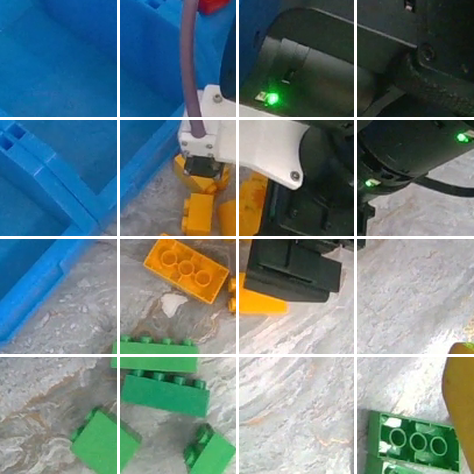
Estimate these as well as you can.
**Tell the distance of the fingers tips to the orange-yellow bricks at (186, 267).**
0.285 m

